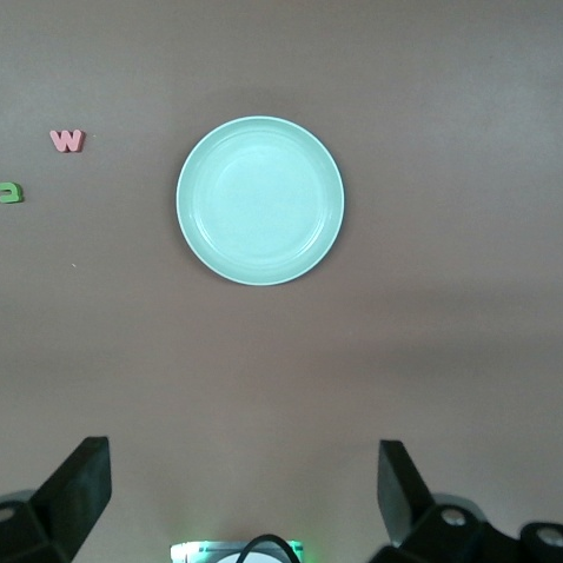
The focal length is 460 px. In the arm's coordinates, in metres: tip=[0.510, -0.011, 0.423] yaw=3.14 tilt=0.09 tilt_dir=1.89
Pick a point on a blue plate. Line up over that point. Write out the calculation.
Blue plate: pixel (260, 189)
Where the gripper would land: (257, 266)
Gap right in the image ≈ 0.006 m
Gap up in the image ≈ 0.094 m
Image right, in the arm's axes = (cos(yaw), sin(yaw)) = (cos(3.14), sin(3.14)) = (-1.000, 0.002)
Image up, in the arm's axes = (-sin(yaw), cos(yaw)) = (-0.002, -1.000)
Move = gap right × image right + gap up × image up = 0.006 × (-1.000, 0.002) + 0.094 × (-0.002, -1.000) = (-0.006, -0.094) m
Goal = tip + move = (0.510, -0.011) + (-0.006, -0.094) = (0.504, -0.105) m
Length of the move = √((-0.006)² + (-0.094)²) = 0.094 m
Already lined up (within 0.02 m)? 0.094 ≥ 0.02, so no
